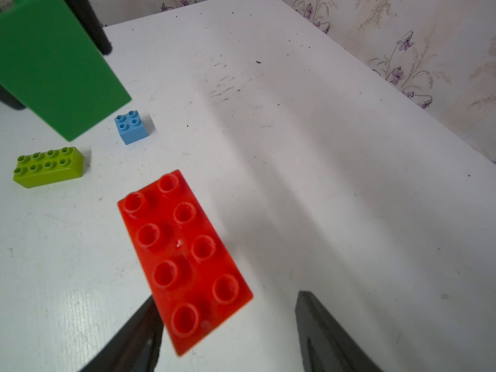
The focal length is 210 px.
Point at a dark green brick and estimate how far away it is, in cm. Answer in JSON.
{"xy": [41, 67], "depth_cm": 6.8}
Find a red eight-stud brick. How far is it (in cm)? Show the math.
Location: (182, 251)
Edge pixels: (141, 189), (216, 327)
Size in pixels = √((216 − 141)² + (327 − 189)²) = 157 px
Real size ≈ 6.1 cm
Distance from the camera = focal length × real size / size in pixels = 210 × 6.1 / 157 = 8.2 cm
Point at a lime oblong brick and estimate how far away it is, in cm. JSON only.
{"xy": [48, 167], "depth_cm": 23.9}
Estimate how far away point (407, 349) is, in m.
0.18
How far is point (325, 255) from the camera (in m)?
0.22
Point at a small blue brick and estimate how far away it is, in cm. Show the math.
Location: (131, 126)
Edge pixels: (125, 114), (136, 140)
Size in pixels = √((136 − 125)² + (140 − 114)²) = 28 px
Real size ≈ 3.7 cm
Distance from the camera = focal length × real size / size in pixels = 210 × 3.7 / 28 = 27.8 cm
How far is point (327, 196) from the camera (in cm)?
24.8
